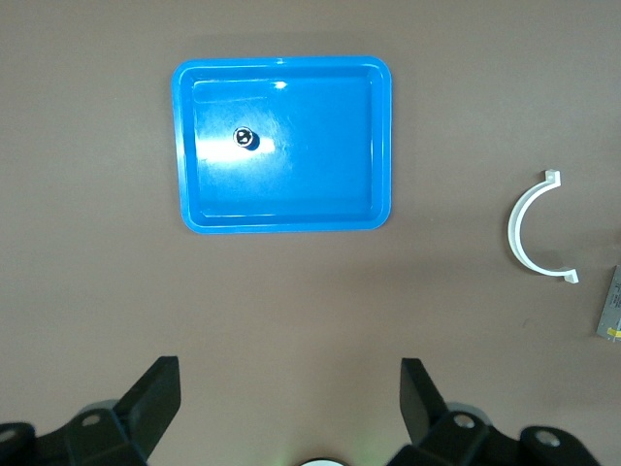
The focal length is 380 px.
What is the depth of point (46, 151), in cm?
59.9
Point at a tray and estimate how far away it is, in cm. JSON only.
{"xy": [281, 226], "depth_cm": 61.1}
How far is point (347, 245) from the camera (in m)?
0.638
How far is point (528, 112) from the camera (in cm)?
61.0
